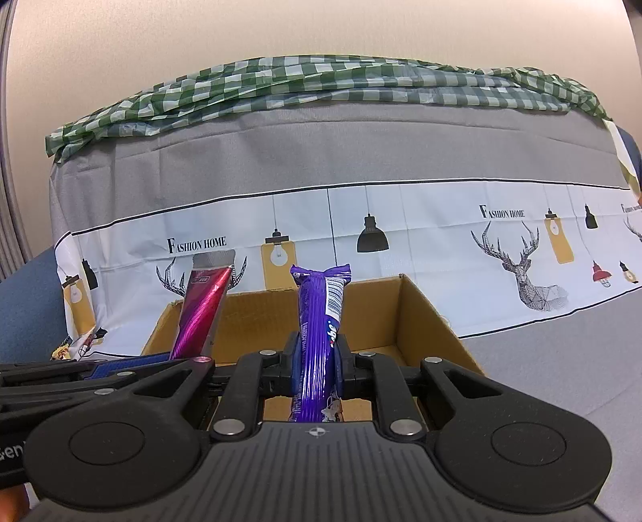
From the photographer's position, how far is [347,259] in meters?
0.531

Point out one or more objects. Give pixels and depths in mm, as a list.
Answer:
- cardboard box (417, 317): 310 mm
- purple wrapper (319, 321): 135 mm

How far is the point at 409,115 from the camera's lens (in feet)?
1.712

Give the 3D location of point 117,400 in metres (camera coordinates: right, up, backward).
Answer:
(-0.050, -0.033, -0.058)

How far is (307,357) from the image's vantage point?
0.120m

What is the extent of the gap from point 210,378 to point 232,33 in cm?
80.1

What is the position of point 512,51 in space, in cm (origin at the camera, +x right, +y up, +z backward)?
(59.5, 66.7, -58.8)

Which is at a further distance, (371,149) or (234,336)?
(371,149)

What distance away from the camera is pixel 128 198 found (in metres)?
0.497

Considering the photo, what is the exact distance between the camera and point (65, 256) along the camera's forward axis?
426mm

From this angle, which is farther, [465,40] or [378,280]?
[465,40]

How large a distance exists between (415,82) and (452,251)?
1.156 feet

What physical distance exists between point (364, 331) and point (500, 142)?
1.748 feet

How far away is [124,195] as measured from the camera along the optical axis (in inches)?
19.46

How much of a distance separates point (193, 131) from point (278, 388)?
0.546 metres

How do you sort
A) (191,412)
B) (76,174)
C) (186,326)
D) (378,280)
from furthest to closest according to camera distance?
(76,174)
(378,280)
(186,326)
(191,412)

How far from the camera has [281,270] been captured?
52.8 cm

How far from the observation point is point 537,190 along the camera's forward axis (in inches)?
21.32
